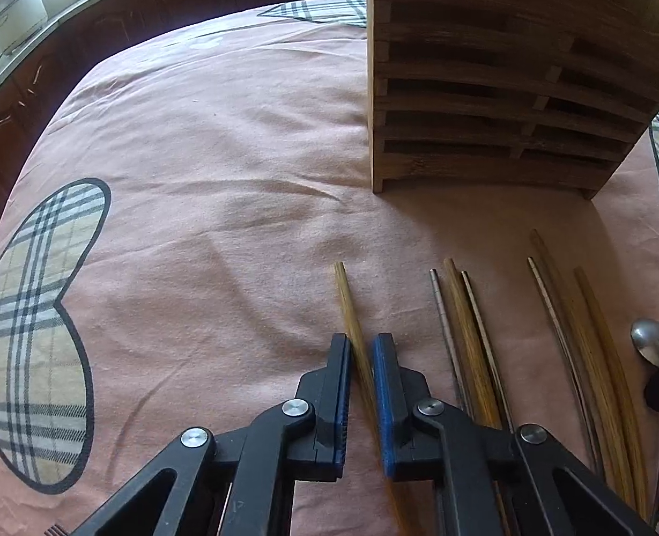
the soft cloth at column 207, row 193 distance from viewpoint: 19 cm
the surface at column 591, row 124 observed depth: 12 cm
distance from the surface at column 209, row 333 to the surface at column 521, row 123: 18 cm
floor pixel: floor not visible
